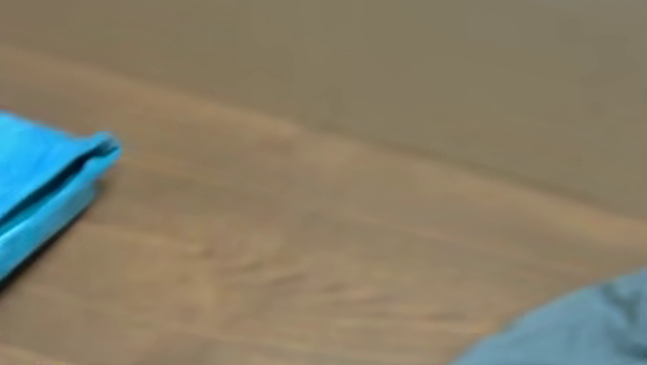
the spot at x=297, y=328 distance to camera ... 355 millimetres
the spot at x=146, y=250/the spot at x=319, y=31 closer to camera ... the spot at x=146, y=250
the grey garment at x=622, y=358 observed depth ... 354 millimetres
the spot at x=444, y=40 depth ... 573 millimetres
